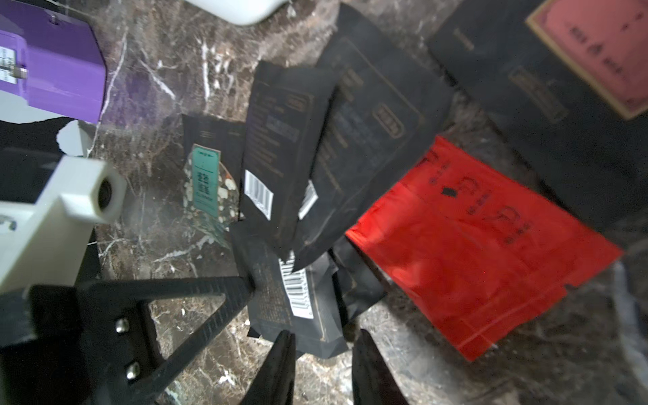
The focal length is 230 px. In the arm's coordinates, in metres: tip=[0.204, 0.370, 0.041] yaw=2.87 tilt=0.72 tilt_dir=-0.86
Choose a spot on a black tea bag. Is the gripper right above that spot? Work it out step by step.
Black tea bag: at (298, 298)
Where the gripper would land: (350, 311)
Error right in the image ≈ -0.027 m
Error up in the image ≈ 0.002 m
Image right, in the arm's axes = (cos(yaw), sin(yaw)) = (cos(2.87), sin(2.87)) = (-0.963, 0.268)
Image up, in the arm's axes = (-sin(yaw), cos(yaw)) = (-0.268, -0.963)
Move = error right · image right + error up · image up = -0.027 · (-0.963, 0.268) + 0.002 · (-0.268, -0.963) = (0.025, -0.009) m
Target = tip + move = (0.204, 0.370) + (0.025, -0.009) = (0.229, 0.361) m
Length of the move = √(0.025² + (-0.009)²) = 0.027 m
Lined up (within 0.02 m)? 0.027 ≥ 0.02, so no
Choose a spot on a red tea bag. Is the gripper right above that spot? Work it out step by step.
Red tea bag: at (484, 253)
Where the gripper would land: (350, 311)
Error right in the image ≈ 0.054 m
Error up in the image ≈ 0.039 m
Image right, in the arm's axes = (cos(yaw), sin(yaw)) = (cos(2.87), sin(2.87)) = (-0.963, 0.268)
Image up, in the arm's axes = (-sin(yaw), cos(yaw)) = (-0.268, -0.963)
Move = error right · image right + error up · image up = 0.054 · (-0.963, 0.268) + 0.039 · (-0.268, -0.963) = (-0.062, -0.023) m
Target = tip + move = (0.204, 0.370) + (-0.062, -0.023) = (0.142, 0.347) m
Length of the move = √((-0.062)² + (-0.023)²) = 0.066 m
Lined up (within 0.02 m)? 0.066 ≥ 0.02, so no
